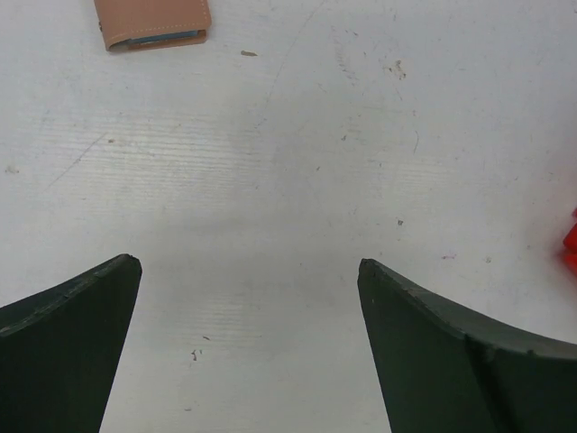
The z-distance from the camera to the spot at (327, 19) is 32 cm.
The z-distance from the camera to the spot at (159, 348) is 29 cm.
The z-distance from the camera to the spot at (372, 201) is 33 cm.
The z-distance from the camera to the spot at (436, 353) is 8 cm.
The z-distance from the camera to the spot at (412, 172) is 34 cm.
The z-distance from the camera to the spot at (416, 41) is 34 cm.
Relative to the camera, the spot at (404, 47) sits at a depth of 33 cm.
The straight-line distance between the spot at (404, 47) and the spot at (372, 201) is 13 cm.
